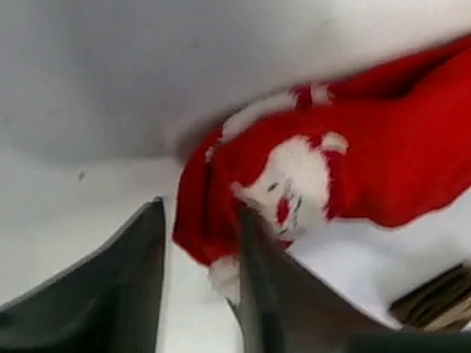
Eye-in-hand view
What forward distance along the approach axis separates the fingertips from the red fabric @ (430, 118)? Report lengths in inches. 1.2
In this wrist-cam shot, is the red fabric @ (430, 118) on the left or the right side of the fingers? right
